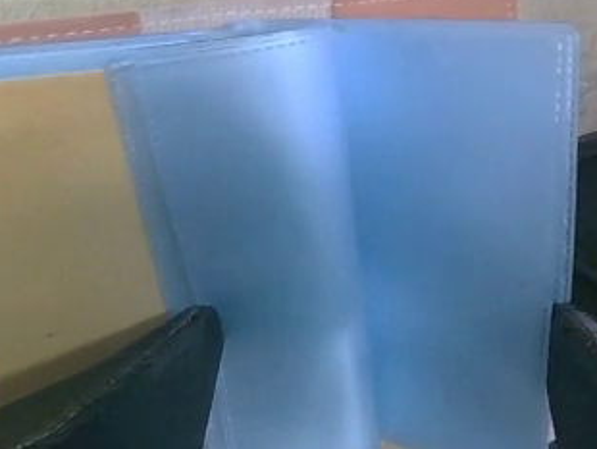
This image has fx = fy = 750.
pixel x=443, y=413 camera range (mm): 160
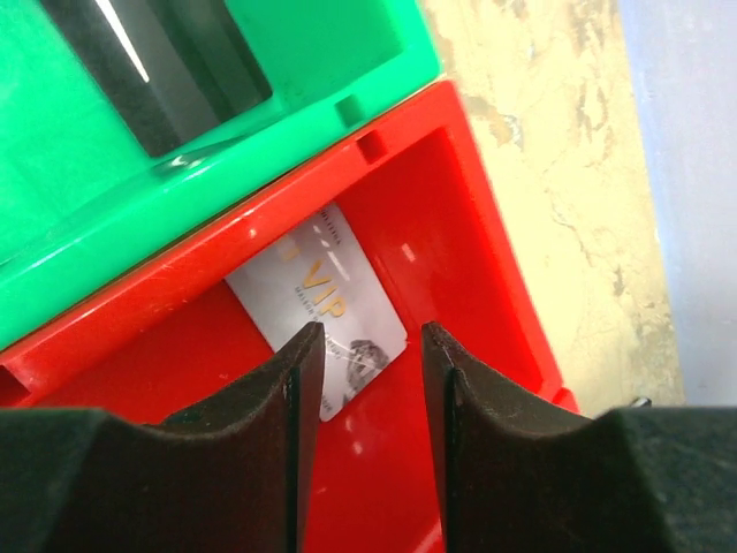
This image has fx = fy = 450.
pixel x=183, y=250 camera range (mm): 87
